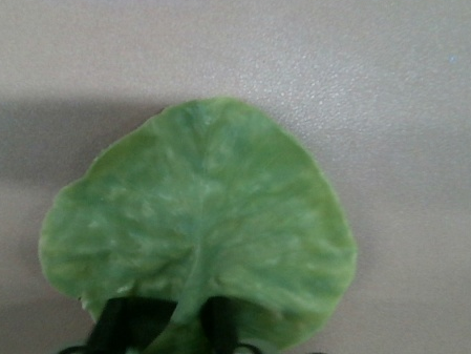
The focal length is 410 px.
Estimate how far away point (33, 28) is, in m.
0.145
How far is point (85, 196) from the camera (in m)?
0.143
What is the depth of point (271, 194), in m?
0.141
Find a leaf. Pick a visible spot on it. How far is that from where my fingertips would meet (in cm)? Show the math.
Where the fingertips would meet: pixel (168, 318), depth ≈ 16.4 cm
Leaf: pixel (206, 205), depth ≈ 14.1 cm
Forward = object depth - fingertip depth = 14.1 - 16.4 = -2.3 cm
Right of the fingertips ≈ 1.4 cm
Down from the fingertips ≈ -4.8 cm
Total distance = sqrt(forward^2 + right^2 + down^2) = sqrt((-2.3)^2 + 1.4^2 + (-4.8)^2) = 5.5 cm
